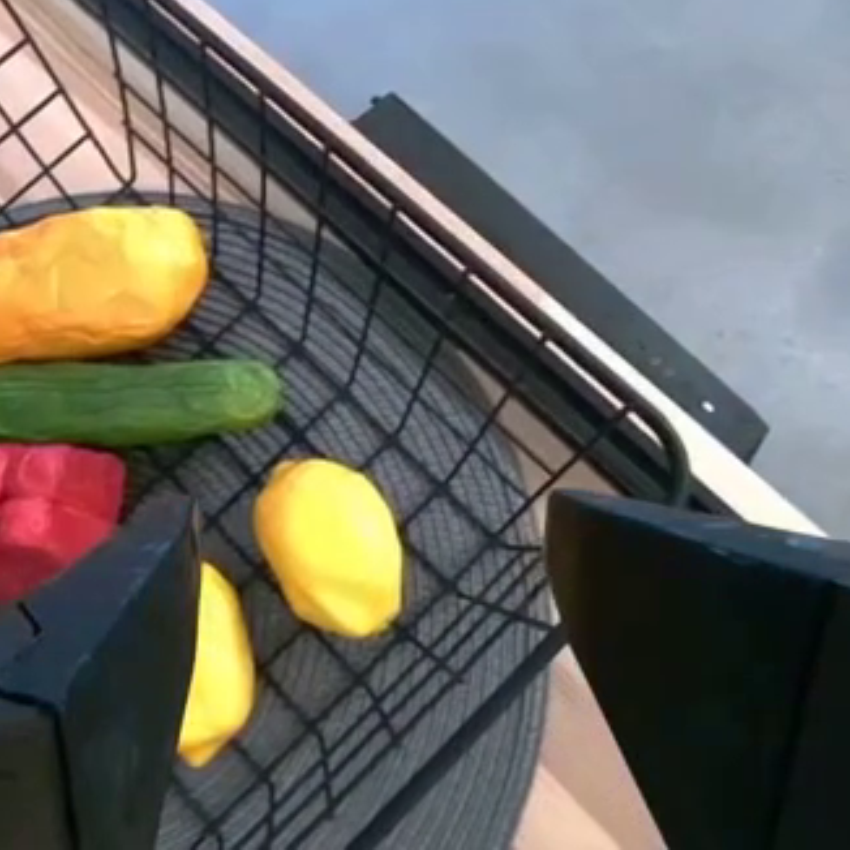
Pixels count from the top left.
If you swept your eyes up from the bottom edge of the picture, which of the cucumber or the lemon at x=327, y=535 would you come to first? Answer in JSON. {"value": "the lemon"}
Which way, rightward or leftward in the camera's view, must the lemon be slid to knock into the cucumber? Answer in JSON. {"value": "leftward"}
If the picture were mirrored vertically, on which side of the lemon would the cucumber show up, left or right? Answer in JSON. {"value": "left"}
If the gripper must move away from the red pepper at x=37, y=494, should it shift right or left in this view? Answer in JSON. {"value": "right"}
